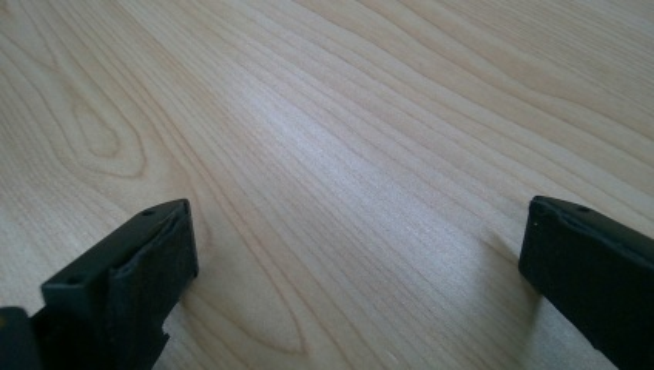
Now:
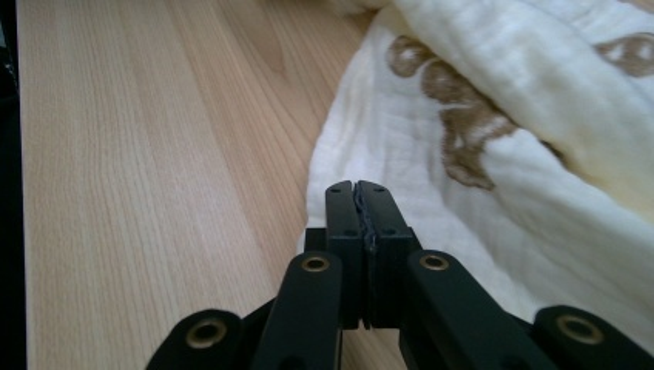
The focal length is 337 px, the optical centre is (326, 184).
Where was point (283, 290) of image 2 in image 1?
on the gripper
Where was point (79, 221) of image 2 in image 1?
out of view
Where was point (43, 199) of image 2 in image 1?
out of view
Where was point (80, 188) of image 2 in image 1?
out of view
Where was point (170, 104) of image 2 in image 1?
out of view
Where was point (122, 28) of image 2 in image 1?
out of view
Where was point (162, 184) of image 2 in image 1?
out of view
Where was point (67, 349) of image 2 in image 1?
out of view
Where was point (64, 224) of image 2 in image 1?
out of view
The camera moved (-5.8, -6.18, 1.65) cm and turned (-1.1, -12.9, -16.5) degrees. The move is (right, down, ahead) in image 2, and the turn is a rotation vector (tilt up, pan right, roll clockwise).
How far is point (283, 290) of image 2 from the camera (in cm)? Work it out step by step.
Same point in image 1: it moves with the camera, so can't triangulate
Depth ≈ 6.1 cm
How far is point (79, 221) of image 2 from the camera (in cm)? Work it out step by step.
Same point in image 1: out of view, so can't triangulate
Depth ≈ 13.0 cm
